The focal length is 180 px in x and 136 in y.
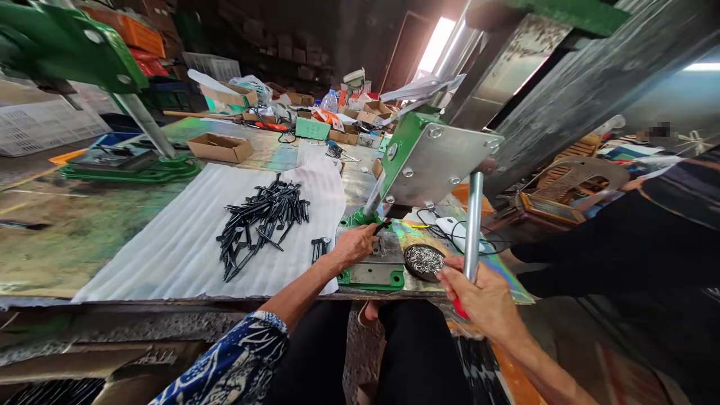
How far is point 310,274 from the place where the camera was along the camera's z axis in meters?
0.254

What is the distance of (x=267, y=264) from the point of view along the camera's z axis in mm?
366

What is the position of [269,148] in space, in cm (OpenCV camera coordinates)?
(-36.5, -30.8, 75.9)

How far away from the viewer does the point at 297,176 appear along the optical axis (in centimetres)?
59.7

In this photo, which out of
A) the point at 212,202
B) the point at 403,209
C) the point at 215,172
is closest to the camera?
the point at 403,209

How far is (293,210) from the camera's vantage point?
488 mm

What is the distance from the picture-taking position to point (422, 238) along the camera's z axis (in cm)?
51.3

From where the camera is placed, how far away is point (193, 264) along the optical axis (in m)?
0.335

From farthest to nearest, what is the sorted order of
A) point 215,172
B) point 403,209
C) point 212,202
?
1. point 215,172
2. point 212,202
3. point 403,209

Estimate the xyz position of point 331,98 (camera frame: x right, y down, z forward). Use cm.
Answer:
(-13.8, -81.8, 104.0)

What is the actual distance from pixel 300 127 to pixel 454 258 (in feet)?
3.113

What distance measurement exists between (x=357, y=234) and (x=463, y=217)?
53.4 centimetres

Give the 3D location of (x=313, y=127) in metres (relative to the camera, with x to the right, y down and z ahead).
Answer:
(-0.210, -0.503, 0.886)

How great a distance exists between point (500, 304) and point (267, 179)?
648 millimetres

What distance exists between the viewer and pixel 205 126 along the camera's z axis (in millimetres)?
809

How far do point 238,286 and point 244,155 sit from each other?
575mm

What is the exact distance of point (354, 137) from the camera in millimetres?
982

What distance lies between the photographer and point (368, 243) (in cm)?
31.0

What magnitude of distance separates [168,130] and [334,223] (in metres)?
0.889

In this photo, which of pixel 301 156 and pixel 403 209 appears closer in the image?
pixel 403 209

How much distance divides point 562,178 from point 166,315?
2381 mm

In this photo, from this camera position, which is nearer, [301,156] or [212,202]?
[212,202]

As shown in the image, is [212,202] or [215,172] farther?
[215,172]
